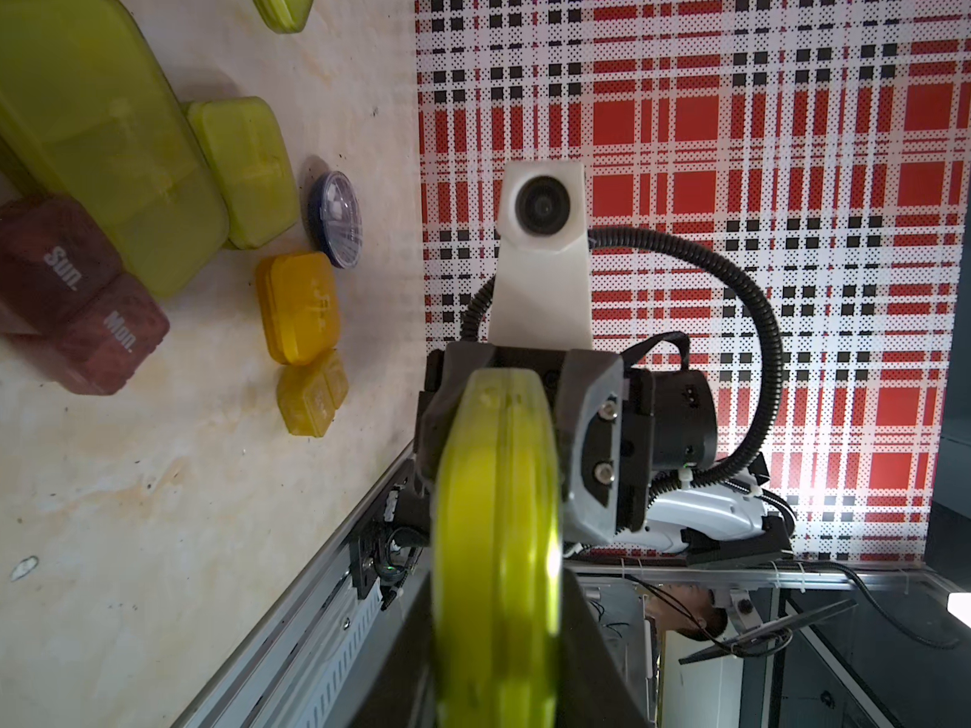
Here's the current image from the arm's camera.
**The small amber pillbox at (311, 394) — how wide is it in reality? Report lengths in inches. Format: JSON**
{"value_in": 2.3}

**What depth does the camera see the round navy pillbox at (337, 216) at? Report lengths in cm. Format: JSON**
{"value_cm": 34.2}

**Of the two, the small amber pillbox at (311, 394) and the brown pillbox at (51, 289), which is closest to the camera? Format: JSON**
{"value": "brown pillbox"}

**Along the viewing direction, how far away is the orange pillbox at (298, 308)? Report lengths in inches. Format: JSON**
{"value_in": 10.9}

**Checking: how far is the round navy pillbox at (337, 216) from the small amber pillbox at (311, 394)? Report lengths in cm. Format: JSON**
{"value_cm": 14.4}

